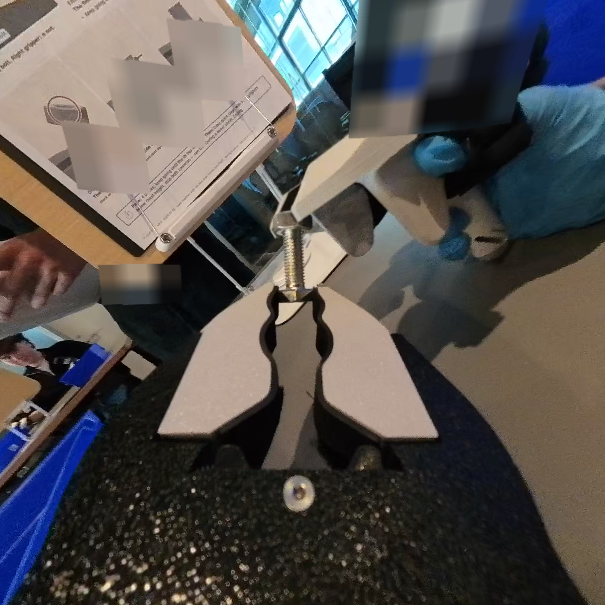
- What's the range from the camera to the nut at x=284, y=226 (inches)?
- Its depth is about 4.7 inches.
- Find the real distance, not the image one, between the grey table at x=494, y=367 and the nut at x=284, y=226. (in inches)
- 4.9 inches or so.
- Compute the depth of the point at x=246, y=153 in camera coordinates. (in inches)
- Looks like 13.2 inches.
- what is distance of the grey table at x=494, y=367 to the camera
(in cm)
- 13.7 centimeters, roughly.
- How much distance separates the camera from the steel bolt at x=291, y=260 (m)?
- Maybe 0.123 meters.
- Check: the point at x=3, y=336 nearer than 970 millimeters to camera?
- yep
